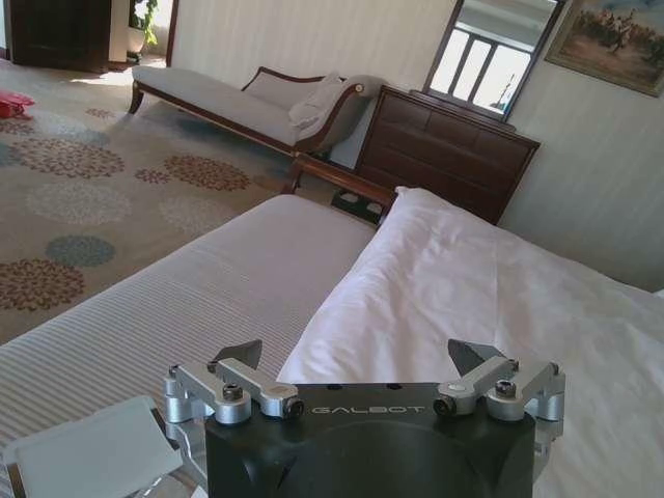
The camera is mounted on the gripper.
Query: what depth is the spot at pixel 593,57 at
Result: That's 2.892 meters.
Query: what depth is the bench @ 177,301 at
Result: That's 0.907 meters.
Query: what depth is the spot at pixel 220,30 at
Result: That's 3.680 meters.
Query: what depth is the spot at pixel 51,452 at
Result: That's 0.551 meters.
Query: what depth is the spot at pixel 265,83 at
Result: That's 3.599 meters.
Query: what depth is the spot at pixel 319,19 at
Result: That's 3.386 meters.
